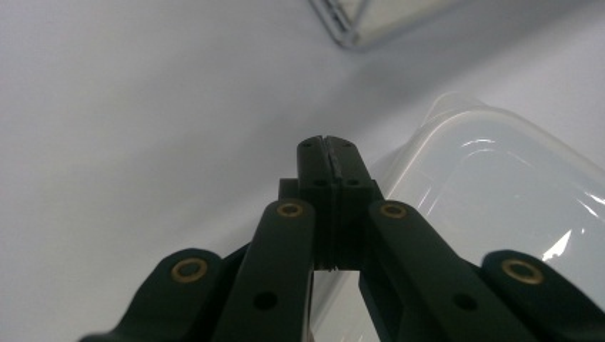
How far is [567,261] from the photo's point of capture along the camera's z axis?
16.5 cm

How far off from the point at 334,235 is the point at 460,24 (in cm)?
16.1

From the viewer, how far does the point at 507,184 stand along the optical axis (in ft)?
0.549

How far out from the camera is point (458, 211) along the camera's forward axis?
16.1cm

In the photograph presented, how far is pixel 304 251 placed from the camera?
0.212 feet

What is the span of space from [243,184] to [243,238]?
26 mm

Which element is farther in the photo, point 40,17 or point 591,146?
point 591,146

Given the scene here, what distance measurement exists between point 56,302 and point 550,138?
0.861 feet

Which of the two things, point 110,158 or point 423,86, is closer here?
point 110,158

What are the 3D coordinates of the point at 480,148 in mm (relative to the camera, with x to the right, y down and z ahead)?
(97, -12, 169)

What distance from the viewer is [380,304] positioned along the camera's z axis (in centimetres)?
7.3

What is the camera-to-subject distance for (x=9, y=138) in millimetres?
136

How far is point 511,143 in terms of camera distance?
6.77 inches

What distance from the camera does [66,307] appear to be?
0.435 ft

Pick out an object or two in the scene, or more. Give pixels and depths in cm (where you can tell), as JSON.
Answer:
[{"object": "white container", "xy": [492, 193], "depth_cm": 16.6}, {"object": "wire basket", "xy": [348, 27]}, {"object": "bare table", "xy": [141, 107], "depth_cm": 14.6}]

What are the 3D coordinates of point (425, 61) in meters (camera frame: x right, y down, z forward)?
(0.069, -0.061, 0.172)

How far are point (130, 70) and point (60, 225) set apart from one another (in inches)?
3.06
